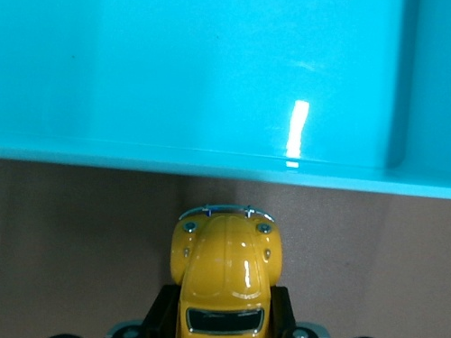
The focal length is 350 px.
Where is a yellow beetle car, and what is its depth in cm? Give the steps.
Position in the image: (226, 246)
Edges: (179, 296), (270, 296)
Apparent size = 270 − 179 = 91 px
True size ≈ 3.5 cm
Depth = focal length × true size / apparent size = 350 × 3.5 / 91 = 13.5 cm
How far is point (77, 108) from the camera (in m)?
0.20
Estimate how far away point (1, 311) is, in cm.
20.5
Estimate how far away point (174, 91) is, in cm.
20.4
